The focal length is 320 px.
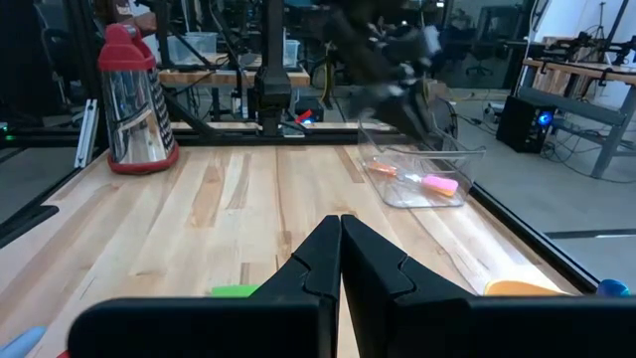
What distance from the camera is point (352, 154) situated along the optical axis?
2.447 ft

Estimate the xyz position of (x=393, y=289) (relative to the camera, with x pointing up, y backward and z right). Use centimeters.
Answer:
(-2.1, -6.0, 1.4)

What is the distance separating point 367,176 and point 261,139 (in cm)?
27.3

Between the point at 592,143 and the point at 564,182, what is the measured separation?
0.917 meters

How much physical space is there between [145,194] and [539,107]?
333.9 cm

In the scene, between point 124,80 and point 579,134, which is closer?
point 124,80

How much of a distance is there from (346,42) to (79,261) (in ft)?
1.418

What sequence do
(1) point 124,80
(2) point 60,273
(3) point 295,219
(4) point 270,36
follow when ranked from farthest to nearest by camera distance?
(4) point 270,36
(1) point 124,80
(3) point 295,219
(2) point 60,273

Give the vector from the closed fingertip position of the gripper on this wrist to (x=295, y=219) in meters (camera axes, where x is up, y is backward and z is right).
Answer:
(-0.042, -0.389, -0.044)

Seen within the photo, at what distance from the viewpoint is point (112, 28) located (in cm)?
51.3

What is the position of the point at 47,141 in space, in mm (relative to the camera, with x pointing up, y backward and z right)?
(83, -703, -593)

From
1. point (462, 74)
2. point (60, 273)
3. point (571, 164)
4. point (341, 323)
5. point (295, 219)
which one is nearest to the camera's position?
point (341, 323)

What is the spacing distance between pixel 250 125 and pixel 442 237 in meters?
0.552

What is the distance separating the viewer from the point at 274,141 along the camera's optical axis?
2.527 feet

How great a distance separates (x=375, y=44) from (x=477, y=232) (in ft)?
1.034

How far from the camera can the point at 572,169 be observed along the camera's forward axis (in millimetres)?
2800

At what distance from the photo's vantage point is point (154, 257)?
1.335 ft

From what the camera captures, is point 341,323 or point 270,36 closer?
point 341,323

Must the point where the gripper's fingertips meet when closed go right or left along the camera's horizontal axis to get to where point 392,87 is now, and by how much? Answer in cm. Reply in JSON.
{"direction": "right", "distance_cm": 8.3}

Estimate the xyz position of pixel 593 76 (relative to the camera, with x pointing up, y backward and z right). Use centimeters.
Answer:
(79.6, -246.9, 212.3)

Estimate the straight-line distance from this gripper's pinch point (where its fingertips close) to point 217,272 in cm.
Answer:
32.3

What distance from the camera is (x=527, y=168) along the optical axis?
9.100 feet

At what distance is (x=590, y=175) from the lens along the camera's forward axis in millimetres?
2702

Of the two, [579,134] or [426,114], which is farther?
[579,134]

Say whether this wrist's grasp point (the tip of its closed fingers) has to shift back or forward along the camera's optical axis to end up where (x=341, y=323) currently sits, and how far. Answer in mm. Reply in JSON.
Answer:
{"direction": "forward", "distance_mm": 224}

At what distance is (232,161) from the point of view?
680 mm

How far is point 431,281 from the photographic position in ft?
0.207
